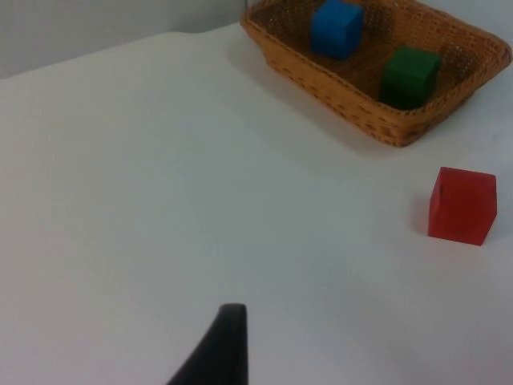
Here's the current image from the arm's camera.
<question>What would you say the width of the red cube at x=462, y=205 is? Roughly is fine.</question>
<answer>Approximately 0.06 meters.</answer>
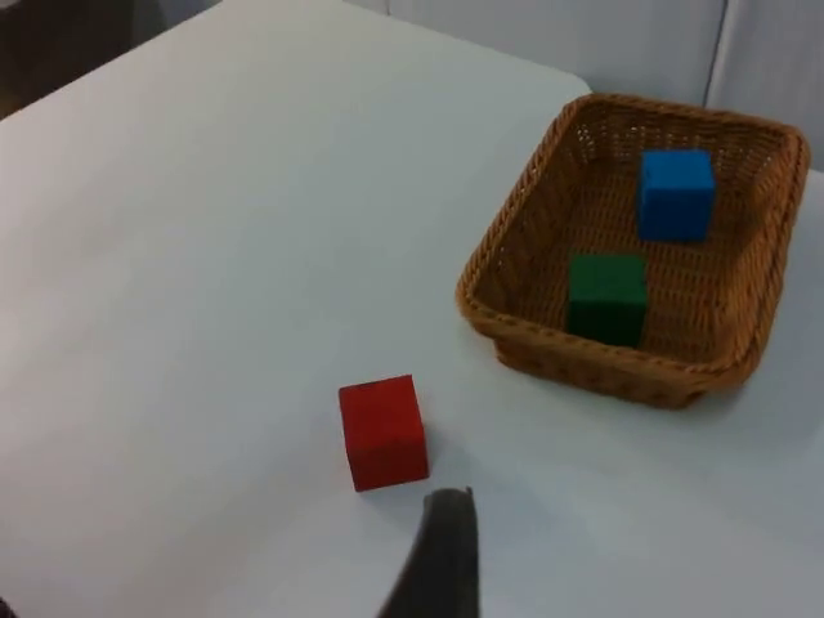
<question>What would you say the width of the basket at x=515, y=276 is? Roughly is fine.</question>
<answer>Approximately 0.20 meters.</answer>
